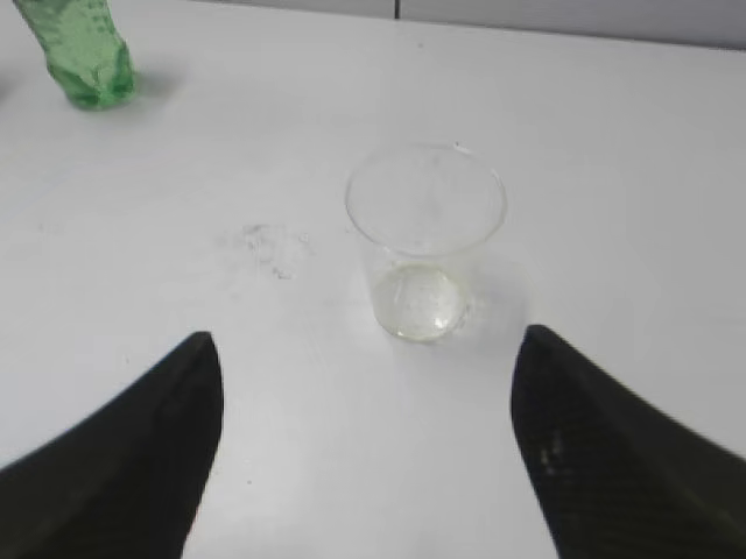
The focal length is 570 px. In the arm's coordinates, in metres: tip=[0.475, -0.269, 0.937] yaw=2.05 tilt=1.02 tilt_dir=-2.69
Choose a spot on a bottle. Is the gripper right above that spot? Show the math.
Bottle: pixel (89, 61)
Going straight down, the gripper lands at: (349, 520)
Offset right in the image ≈ -0.191 m
Offset up in the image ≈ 0.315 m
Image right, in the arm's axes = (cos(yaw), sin(yaw)) = (cos(2.05), sin(2.05)) = (-0.461, 0.887)
Image up, in the arm's axes = (-sin(yaw), cos(yaw)) = (-0.887, -0.461)
Move = offset right × image right + offset up × image up = -0.191 × (-0.461, 0.887) + 0.315 × (-0.887, -0.461) = (-0.191, -0.315) m
New position = tip + move = (0.475, -0.269) + (-0.191, -0.315) = (0.284, -0.584) m
Length of the move = √((-0.191)² + (-0.315)²) = 0.368 m
Lined up (within 0.02 m)? 0.368 ≥ 0.02, so no
